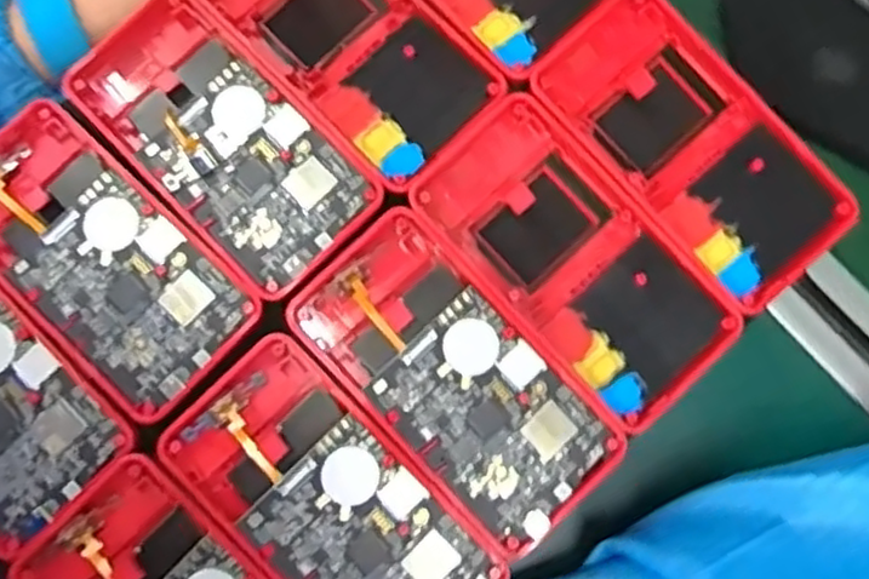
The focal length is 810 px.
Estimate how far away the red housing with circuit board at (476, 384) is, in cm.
29.0
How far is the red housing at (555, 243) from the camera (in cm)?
30.4
